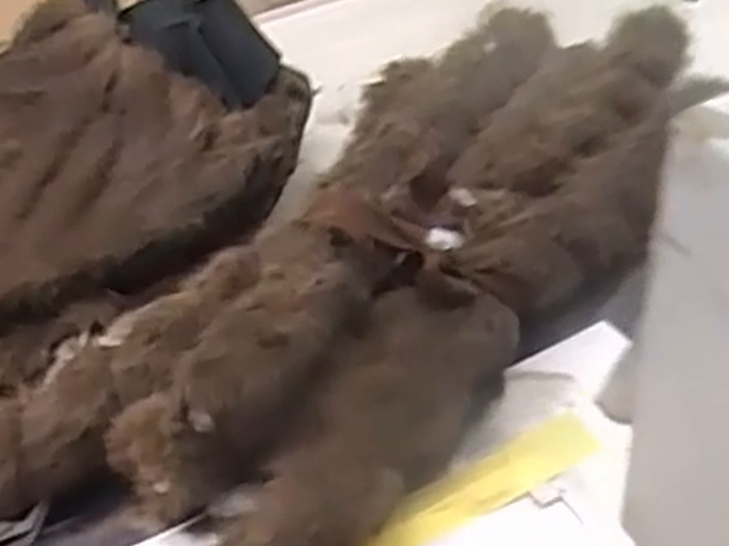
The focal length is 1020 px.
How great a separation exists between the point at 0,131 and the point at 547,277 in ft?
1.124

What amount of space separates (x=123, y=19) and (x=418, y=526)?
0.377 m

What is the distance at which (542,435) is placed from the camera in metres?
0.431

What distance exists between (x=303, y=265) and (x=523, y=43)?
0.281 metres

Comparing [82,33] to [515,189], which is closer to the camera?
[515,189]

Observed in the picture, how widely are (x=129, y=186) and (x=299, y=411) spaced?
0.704 ft

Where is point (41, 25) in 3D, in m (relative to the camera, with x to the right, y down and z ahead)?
(-0.204, -0.156, 0.651)

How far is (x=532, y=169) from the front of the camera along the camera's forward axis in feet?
1.695

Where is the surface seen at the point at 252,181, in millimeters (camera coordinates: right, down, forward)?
(-60, -49, 546)

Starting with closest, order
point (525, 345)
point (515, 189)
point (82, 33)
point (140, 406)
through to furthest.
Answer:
point (140, 406) < point (525, 345) < point (515, 189) < point (82, 33)

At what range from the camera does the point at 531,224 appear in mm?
481

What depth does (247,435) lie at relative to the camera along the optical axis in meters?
0.382

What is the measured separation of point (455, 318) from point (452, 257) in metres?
0.031

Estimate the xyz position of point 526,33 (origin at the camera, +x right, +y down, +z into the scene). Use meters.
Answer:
(0.103, -0.152, 0.653)

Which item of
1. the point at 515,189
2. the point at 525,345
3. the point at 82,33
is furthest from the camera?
the point at 82,33

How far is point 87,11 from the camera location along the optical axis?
634 mm

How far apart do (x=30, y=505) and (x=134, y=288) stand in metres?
0.138

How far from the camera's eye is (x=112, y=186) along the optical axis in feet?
1.819

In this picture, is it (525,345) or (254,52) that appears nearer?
(525,345)

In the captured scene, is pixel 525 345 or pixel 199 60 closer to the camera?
pixel 525 345

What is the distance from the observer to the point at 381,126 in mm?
531

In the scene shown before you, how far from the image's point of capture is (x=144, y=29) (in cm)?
60.8

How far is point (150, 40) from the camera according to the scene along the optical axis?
594 mm
